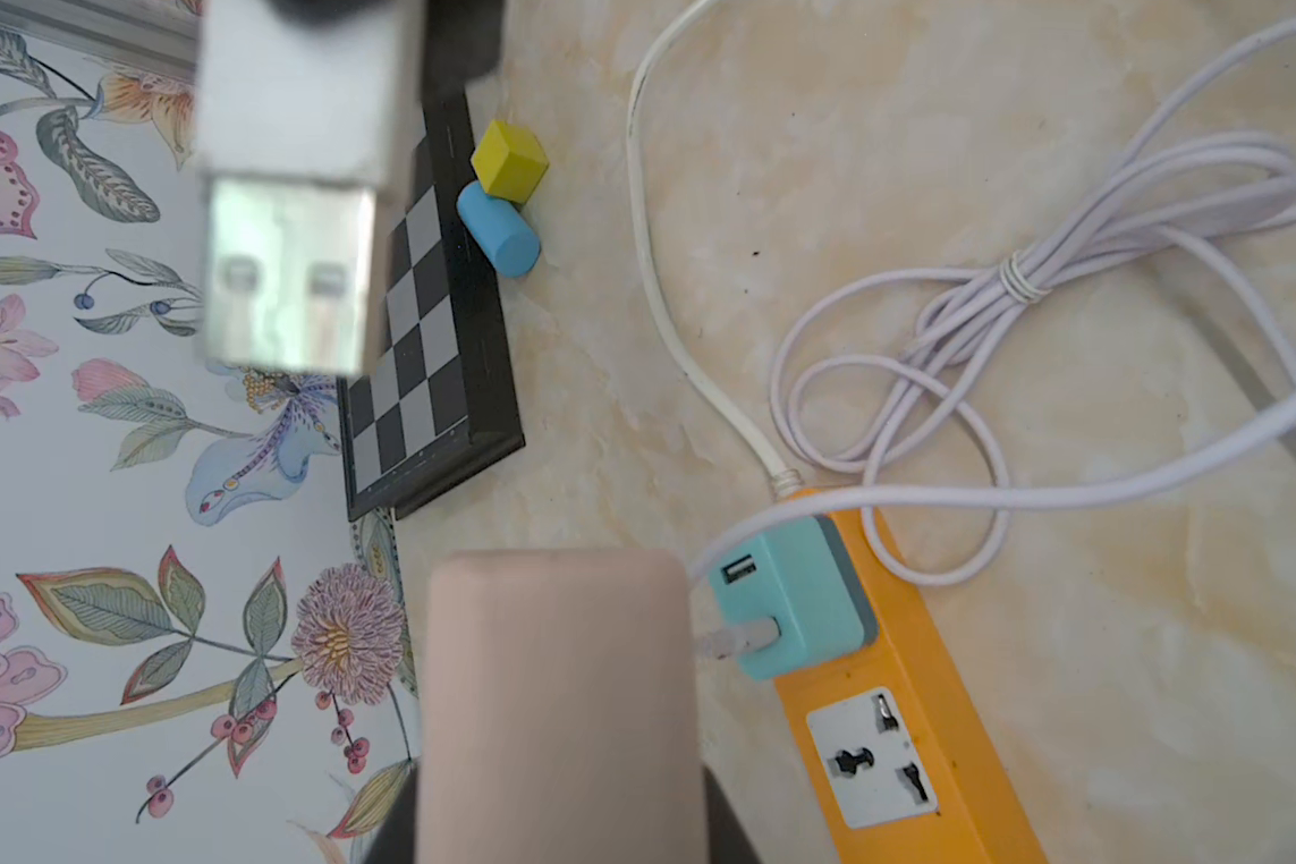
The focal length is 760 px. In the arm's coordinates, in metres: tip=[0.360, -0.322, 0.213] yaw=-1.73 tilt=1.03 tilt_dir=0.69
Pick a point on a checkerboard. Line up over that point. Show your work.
Checkerboard: pixel (429, 349)
Spot straight below the gripper: (1114, 625)
Gap right in the picture ~ -0.329 m
Gap up in the picture ~ 0.114 m
Picture right, in the arm's axes = (cos(yaw), sin(yaw)) = (cos(-1.73), sin(-1.73)) = (-0.159, -0.987)
Picture up, in the arm's axes = (-sin(yaw), cos(yaw)) = (0.987, -0.159)
Move = gap right * picture right + gap up * picture up = -0.329 * (-0.159, -0.987) + 0.114 * (0.987, -0.159) = (0.165, 0.307) m
Target = tip + move = (0.360, -0.322) + (0.165, 0.307) = (0.525, -0.015) m
Length of the move = sqrt(0.165**2 + 0.307**2) = 0.349 m
Lined up to begin with (within 0.02 m)? 0.349 >= 0.02, so no
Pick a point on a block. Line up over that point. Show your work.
Block: pixel (511, 163)
Spot straight below the gripper: (1114, 625)
Gap right in the picture ~ -0.263 m
Gap up in the picture ~ 0.208 m
Picture right, in the arm's axes = (cos(yaw), sin(yaw)) = (cos(-1.73), sin(-1.73)) = (-0.159, -0.987)
Picture up, in the arm's axes = (-sin(yaw), cos(yaw)) = (0.987, -0.159)
Move = gap right * picture right + gap up * picture up = -0.263 * (-0.159, -0.987) + 0.208 * (0.987, -0.159) = (0.247, 0.227) m
Target = tip + move = (0.360, -0.322) + (0.247, 0.227) = (0.607, -0.095) m
Length of the move = sqrt(0.247**2 + 0.227**2) = 0.335 m
Lined up to begin with (within 0.02 m)? 0.335 >= 0.02, so no
